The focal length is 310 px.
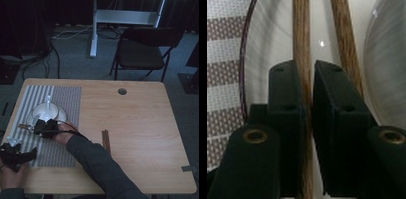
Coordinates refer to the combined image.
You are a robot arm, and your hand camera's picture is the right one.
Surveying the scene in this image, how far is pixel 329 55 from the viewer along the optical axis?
0.515 ft

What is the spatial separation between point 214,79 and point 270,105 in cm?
7.1

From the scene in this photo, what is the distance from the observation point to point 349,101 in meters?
0.084

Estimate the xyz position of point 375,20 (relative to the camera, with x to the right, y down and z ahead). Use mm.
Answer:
(25, -30, 117)

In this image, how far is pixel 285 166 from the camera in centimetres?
8.1

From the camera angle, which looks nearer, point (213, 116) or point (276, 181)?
point (276, 181)

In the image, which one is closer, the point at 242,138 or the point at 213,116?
the point at 242,138

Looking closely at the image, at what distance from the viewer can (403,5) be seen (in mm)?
98

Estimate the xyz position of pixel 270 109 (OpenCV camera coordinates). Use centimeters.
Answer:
(-0.9, 0.2, 7.9)

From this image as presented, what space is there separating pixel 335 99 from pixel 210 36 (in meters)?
0.087

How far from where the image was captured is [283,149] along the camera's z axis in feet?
0.262

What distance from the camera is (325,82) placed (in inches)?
3.68

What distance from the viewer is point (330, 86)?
9.1cm

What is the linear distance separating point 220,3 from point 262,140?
0.340 ft

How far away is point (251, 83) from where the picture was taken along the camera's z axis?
11.9 centimetres

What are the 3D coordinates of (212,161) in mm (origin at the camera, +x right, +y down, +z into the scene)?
(-42, 27, 136)

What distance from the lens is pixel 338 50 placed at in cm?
15.7

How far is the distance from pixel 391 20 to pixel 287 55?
0.185 feet

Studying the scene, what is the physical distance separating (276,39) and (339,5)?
31mm

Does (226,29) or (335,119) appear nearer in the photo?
(335,119)
